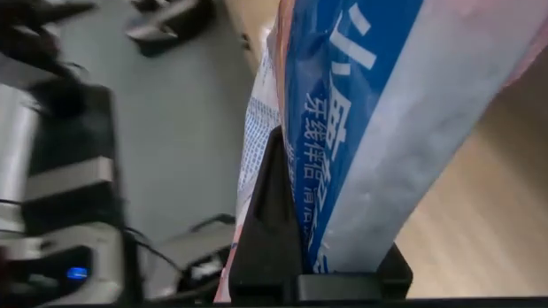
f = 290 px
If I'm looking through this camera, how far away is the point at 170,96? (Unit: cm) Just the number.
165
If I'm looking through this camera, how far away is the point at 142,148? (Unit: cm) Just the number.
149
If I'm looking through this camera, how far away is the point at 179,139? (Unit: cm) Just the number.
147
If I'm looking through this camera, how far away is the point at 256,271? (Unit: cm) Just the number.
6
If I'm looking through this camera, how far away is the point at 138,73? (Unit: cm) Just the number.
181
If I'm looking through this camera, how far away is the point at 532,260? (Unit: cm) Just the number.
33
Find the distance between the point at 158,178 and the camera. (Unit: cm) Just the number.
137
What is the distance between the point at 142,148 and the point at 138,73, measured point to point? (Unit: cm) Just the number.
61
